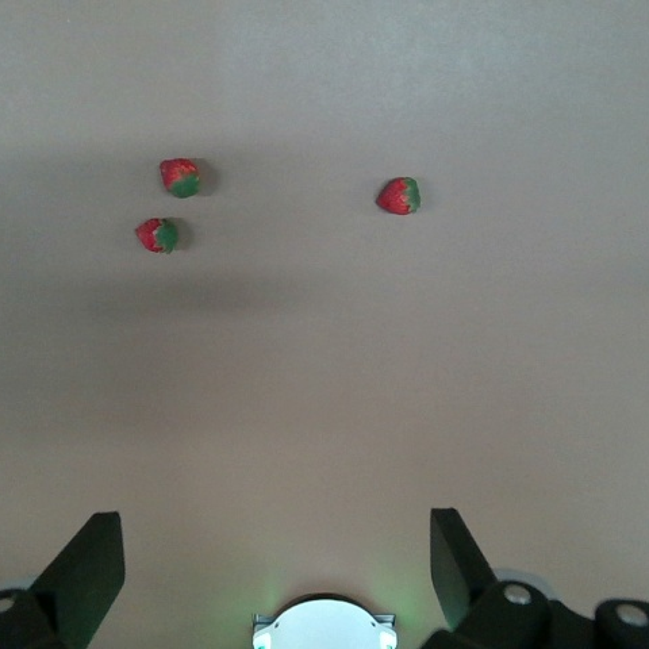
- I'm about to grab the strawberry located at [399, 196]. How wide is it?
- Around 3.5cm
